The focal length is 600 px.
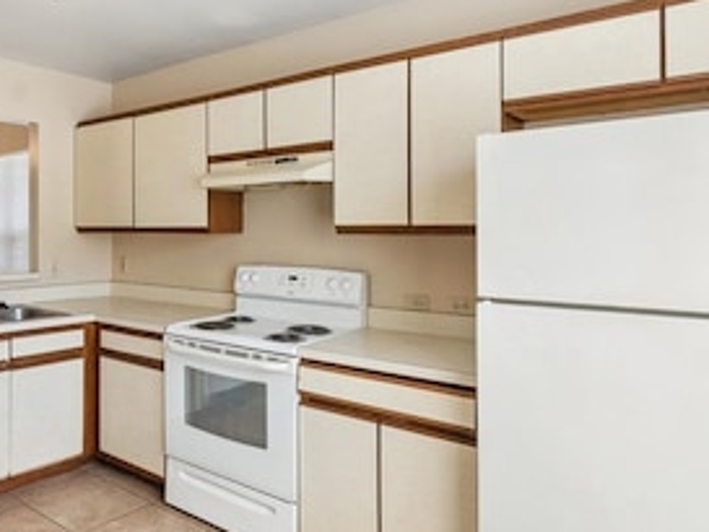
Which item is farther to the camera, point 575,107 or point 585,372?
point 575,107

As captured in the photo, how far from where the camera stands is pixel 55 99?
3.51 m

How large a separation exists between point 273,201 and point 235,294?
58cm

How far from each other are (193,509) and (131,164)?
1927 mm

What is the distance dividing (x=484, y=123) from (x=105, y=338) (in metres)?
2.15

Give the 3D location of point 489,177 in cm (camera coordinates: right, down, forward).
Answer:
(36, -28, 202)

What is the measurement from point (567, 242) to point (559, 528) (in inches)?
31.1

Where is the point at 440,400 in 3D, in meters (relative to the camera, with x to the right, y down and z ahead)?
(0.23, 0.44, 2.27)

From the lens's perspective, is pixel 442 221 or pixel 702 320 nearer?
pixel 702 320

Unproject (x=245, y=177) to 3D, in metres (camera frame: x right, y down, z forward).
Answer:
(-0.54, -0.43, 2.84)

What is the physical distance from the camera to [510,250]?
6.58 ft

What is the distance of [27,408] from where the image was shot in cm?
277

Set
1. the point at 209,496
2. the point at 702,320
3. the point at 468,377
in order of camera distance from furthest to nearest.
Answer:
the point at 209,496
the point at 468,377
the point at 702,320

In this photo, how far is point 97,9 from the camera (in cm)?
257

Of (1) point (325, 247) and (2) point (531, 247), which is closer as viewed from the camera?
(2) point (531, 247)

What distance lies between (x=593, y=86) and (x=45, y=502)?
9.50 ft

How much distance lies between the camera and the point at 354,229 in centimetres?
272

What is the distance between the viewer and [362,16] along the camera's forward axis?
3.04 meters

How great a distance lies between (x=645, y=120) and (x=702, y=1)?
58 centimetres

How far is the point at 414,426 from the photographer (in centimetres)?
233

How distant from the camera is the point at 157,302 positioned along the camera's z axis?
3747 millimetres

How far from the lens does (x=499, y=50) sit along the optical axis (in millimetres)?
2383

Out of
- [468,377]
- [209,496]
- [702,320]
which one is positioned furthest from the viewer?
[209,496]
